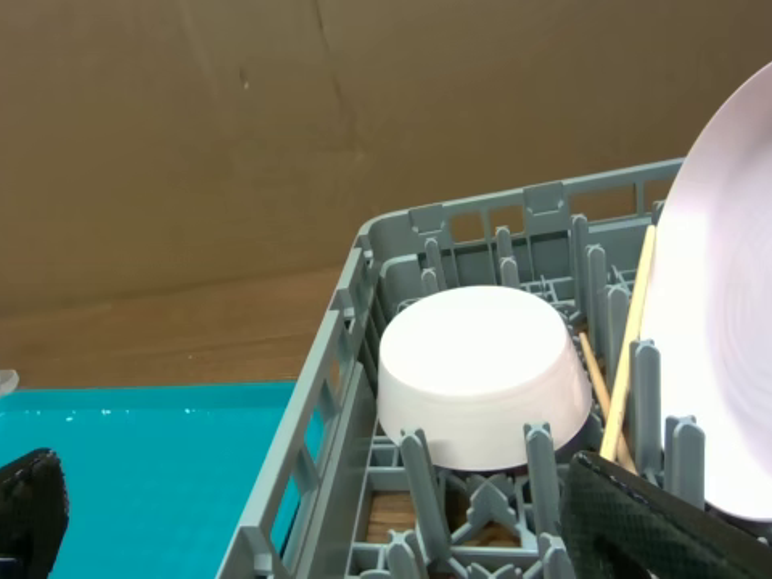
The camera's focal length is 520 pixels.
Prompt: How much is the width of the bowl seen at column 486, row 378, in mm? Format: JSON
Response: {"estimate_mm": 106}

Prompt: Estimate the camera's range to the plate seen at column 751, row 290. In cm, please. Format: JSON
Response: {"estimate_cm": 24.0}

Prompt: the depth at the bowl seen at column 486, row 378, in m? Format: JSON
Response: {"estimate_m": 0.247}

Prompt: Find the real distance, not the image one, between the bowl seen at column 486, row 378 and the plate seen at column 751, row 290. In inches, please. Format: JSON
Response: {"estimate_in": 5.1}

